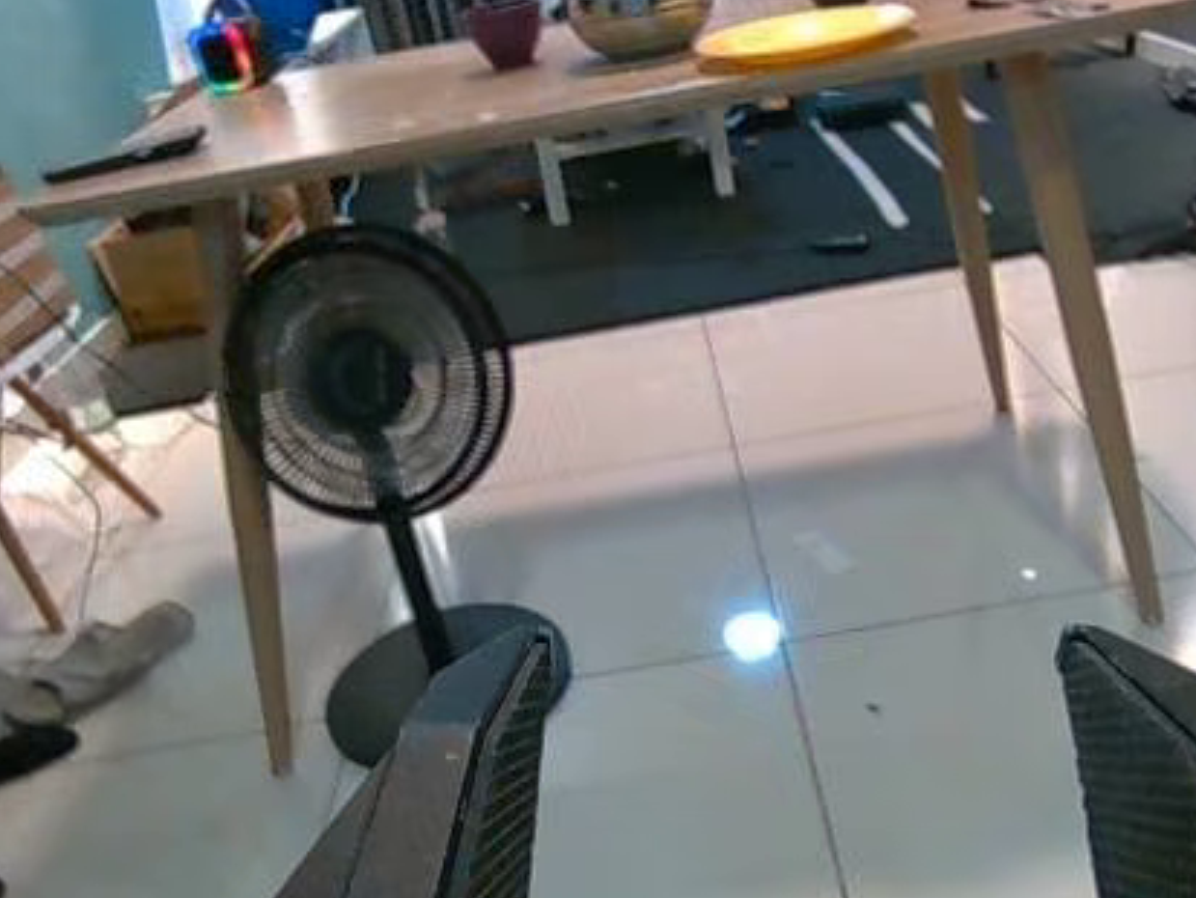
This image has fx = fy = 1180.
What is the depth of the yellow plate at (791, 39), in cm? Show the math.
Real size ≈ 20.1 cm
Endpoints: (696, 55), (916, 19)
Size in pixels = sqrt((916 - 696)^2 + (55 - 19)^2) = 223 px
Distance = focal length * real size / size in pixels = 1180 * 20.1 / 223 = 106.4 cm
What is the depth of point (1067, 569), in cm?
150.7
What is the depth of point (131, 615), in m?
1.74
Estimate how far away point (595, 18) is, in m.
1.17
